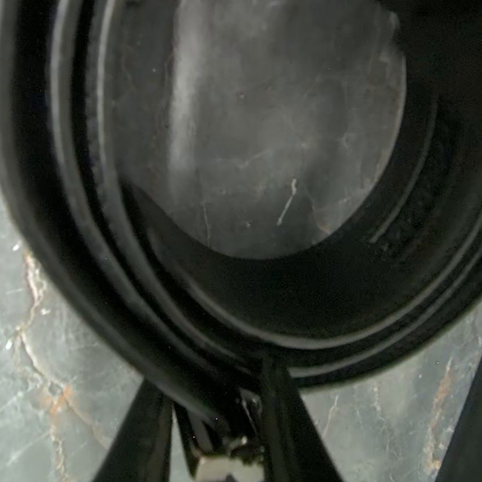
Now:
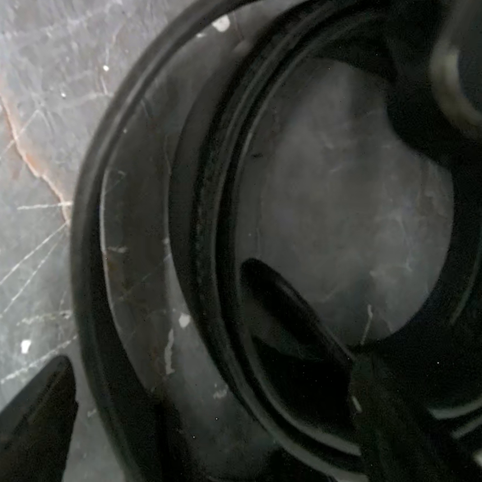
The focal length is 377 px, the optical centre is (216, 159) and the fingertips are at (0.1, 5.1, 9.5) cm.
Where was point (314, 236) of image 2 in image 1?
[239, 85]
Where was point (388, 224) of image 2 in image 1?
[330, 87]
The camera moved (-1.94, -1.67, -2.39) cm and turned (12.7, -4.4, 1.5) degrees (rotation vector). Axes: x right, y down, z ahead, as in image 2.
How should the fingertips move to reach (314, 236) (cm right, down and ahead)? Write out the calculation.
Match in image 1: (239, 85)
Lens distortion: small, but non-square pixels can throw off triangulation
Estimated depth: about 13.9 cm
Right of the camera: about 3.6 cm
Down from the camera: about 2.6 cm
Offset = (right, down, depth) - fingertips = (3.6, 2.6, 13.9) - (0.1, 5.1, 9.5) = (3.5, -2.5, 4.4) cm
Between the fingers? no
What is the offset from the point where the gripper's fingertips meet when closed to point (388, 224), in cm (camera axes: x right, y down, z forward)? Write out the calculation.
Match in image 1: (330, 87)
Lens distortion: small, but non-square pixels can throw off triangulation
Estimated depth: about 14.3 cm
Right of the camera: about 6.5 cm
Down from the camera: about 2.3 cm
Offset = (right, down, depth) - fingertips = (6.5, 2.3, 14.3) - (0.1, 5.1, 9.5) = (6.4, -2.8, 4.8) cm
Between the fingers? no
